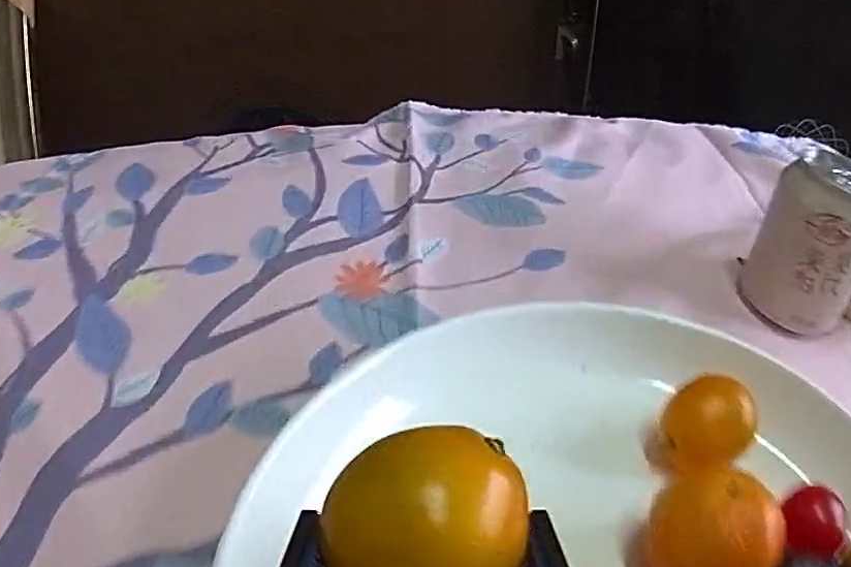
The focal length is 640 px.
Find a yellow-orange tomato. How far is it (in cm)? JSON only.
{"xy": [423, 528], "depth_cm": 9.6}
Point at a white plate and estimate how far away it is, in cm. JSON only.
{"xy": [535, 366], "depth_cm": 24.4}
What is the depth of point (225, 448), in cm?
22.9
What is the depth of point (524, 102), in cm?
97.3
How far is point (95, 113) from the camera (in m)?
0.835
